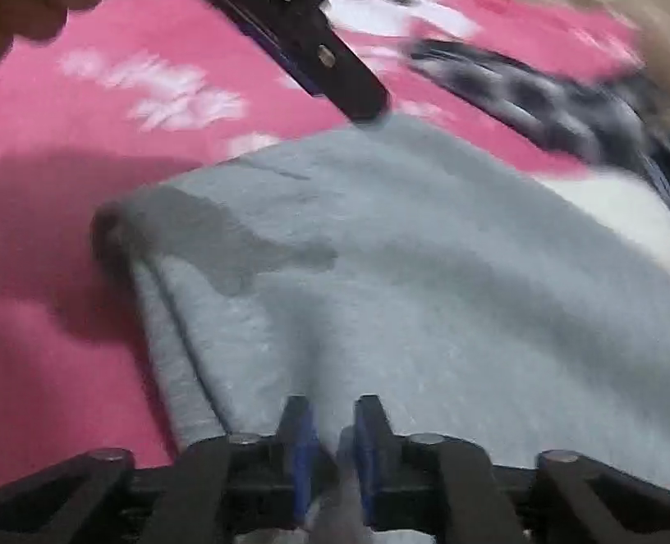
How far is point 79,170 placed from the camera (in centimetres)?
32.5

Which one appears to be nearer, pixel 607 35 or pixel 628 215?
pixel 628 215

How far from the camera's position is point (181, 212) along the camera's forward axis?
26.9cm

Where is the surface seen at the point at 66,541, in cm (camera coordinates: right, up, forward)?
(-3.2, -3.2, 6.4)

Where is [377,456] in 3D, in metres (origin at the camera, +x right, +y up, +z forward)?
(0.007, -0.031, 0.099)

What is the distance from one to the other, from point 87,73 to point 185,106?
9.1 cm

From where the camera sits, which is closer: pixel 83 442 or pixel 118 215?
pixel 83 442

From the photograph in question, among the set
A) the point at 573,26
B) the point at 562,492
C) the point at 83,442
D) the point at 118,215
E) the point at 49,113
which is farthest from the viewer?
the point at 573,26

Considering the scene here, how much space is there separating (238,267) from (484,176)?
144 millimetres

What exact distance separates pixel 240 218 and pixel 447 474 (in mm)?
203

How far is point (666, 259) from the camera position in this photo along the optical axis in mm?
362

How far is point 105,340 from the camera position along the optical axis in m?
0.242

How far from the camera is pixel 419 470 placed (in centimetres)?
9.5

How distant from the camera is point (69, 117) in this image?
0.364 metres

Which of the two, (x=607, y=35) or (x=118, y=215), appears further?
(x=607, y=35)

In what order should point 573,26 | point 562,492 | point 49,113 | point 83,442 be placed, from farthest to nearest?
point 573,26 > point 49,113 > point 83,442 > point 562,492

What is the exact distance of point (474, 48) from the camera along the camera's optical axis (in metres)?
0.527

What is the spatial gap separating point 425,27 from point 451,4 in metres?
0.131

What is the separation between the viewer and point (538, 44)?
2.024 feet

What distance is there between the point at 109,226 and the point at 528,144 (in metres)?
0.317

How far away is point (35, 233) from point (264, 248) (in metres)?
0.123

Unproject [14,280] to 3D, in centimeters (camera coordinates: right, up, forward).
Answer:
(-14.9, -0.3, 25.8)

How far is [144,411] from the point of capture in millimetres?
221
